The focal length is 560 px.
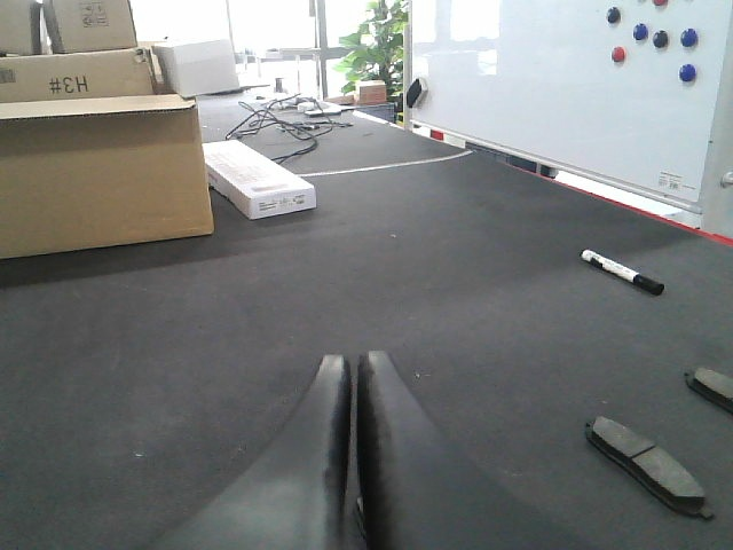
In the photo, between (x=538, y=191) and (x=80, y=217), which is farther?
(x=538, y=191)

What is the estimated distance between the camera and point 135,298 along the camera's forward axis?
79.3cm

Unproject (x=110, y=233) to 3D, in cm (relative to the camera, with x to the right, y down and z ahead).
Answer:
(-40.7, -3.2, 96.4)

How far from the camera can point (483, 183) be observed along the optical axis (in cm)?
127.4

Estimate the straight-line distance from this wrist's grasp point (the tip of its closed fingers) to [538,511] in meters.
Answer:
0.382

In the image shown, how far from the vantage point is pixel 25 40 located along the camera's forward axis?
893 millimetres

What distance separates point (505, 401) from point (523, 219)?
56.3 centimetres

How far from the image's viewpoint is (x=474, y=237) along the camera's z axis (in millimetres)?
970

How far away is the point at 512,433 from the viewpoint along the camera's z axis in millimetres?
512

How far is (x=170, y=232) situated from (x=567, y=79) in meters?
0.885

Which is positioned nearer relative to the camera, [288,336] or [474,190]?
[288,336]

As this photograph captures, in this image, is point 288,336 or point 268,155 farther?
point 268,155

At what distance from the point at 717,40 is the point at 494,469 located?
0.818m

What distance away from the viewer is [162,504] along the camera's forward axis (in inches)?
17.73

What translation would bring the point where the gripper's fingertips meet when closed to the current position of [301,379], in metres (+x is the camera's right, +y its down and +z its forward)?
(-0.053, 0.105, 0.478)

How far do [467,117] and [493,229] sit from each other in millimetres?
722

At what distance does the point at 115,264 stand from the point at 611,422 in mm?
742

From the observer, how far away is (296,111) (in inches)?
93.24

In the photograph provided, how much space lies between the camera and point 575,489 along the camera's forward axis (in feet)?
1.484

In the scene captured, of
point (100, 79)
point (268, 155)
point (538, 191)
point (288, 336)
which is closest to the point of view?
point (288, 336)

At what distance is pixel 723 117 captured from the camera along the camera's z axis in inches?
36.10

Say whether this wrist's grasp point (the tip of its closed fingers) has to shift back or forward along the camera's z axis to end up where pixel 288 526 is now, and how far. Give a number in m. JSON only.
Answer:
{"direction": "back", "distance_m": 0.058}

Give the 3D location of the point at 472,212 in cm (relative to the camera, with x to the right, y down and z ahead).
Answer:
(23.4, -7.6, 109.7)

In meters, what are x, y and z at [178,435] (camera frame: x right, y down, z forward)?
(-0.159, 0.169, 0.524)

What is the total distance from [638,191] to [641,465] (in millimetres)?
770

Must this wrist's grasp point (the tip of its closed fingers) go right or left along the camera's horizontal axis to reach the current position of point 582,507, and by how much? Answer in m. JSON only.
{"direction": "right", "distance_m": 0.176}

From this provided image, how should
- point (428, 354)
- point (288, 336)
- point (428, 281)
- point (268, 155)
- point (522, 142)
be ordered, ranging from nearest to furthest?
point (428, 354)
point (288, 336)
point (428, 281)
point (522, 142)
point (268, 155)
